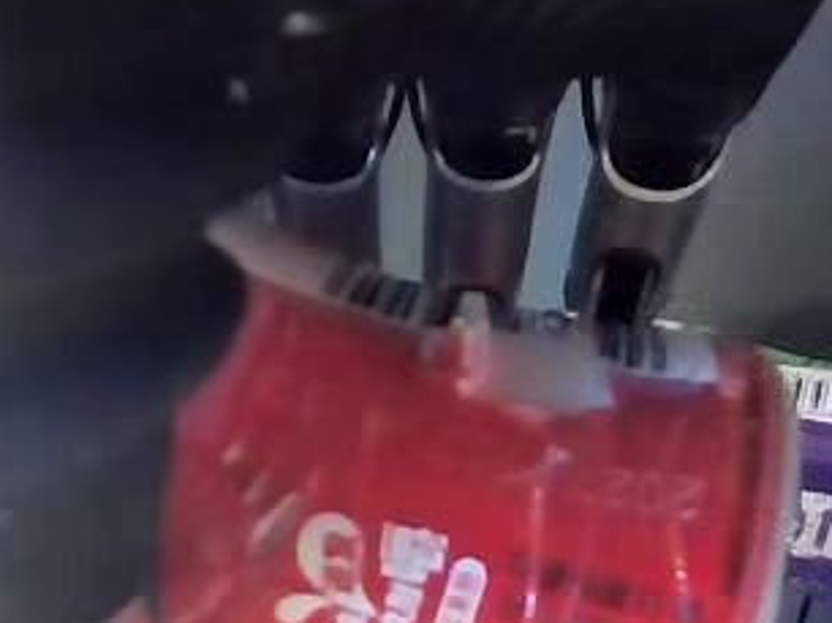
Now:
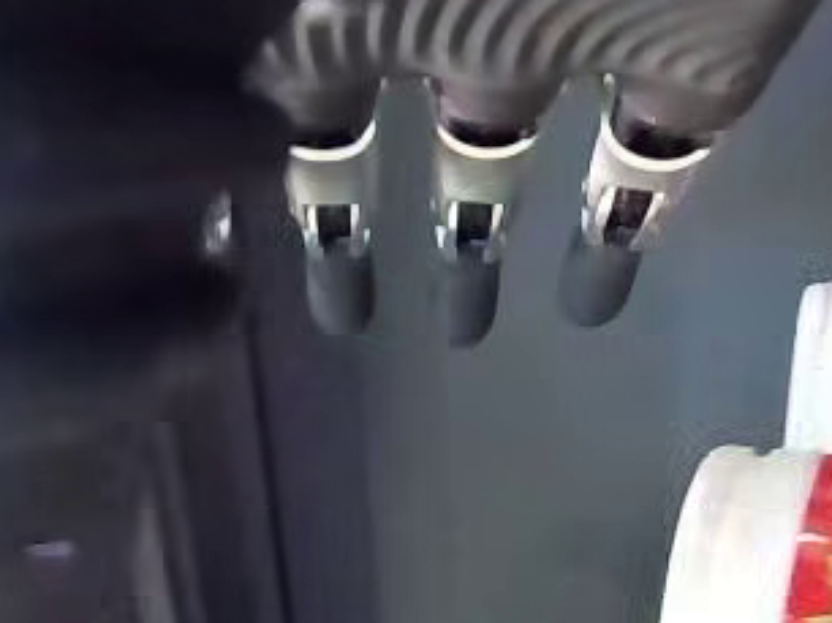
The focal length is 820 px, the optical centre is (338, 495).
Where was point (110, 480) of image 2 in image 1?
on the gripper
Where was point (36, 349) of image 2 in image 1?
on the gripper
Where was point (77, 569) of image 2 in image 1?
on the gripper
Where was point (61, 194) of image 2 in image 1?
on the gripper
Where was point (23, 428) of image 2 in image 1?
on the gripper
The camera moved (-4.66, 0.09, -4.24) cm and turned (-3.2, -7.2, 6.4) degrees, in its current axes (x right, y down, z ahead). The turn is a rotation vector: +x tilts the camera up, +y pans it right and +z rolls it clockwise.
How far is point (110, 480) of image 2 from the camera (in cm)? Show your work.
In image 1: it moves with the camera, so can't triangulate
Depth ≈ 6.2 cm
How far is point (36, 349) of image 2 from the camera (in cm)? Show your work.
In image 1: it moves with the camera, so can't triangulate
Depth ≈ 5.3 cm
